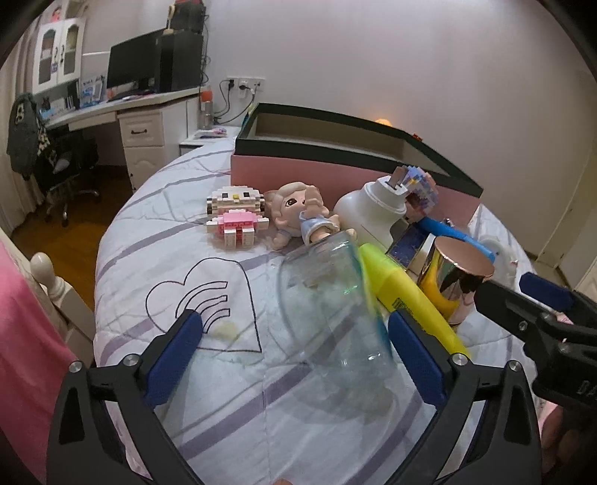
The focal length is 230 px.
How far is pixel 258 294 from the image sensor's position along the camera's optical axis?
12.7 centimetres

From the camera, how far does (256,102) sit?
122.6 cm

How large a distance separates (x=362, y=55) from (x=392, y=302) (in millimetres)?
1457

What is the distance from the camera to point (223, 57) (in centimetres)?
102.4

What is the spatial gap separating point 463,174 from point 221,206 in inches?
11.43

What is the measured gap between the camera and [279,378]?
0.093 metres

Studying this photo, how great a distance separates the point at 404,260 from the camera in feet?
0.505

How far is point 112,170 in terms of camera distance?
1574 mm

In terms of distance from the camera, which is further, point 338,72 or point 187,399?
point 338,72

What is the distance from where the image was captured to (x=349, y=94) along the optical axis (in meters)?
1.144

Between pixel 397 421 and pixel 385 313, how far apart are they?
0.216 feet

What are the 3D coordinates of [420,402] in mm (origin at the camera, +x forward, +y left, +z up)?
(85, -66, -82)

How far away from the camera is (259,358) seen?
9.9 cm

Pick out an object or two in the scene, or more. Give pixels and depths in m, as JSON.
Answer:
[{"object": "doll", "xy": [302, 216], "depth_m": 0.149}, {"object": "rose-gold tin", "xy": [453, 284], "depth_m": 0.105}, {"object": "yellow tube", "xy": [407, 295], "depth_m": 0.115}, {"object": "desk", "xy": [142, 112], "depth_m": 0.791}, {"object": "brick Hello Kitty", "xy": [237, 216], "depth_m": 0.149}, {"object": "white plug adapter", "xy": [377, 213], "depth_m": 0.156}]

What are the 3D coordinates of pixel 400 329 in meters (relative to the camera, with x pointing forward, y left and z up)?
(0.092, -0.049, -0.038)

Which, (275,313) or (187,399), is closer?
(187,399)

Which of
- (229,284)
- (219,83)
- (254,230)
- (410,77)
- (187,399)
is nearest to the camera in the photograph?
(187,399)

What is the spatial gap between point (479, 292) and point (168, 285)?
176 millimetres
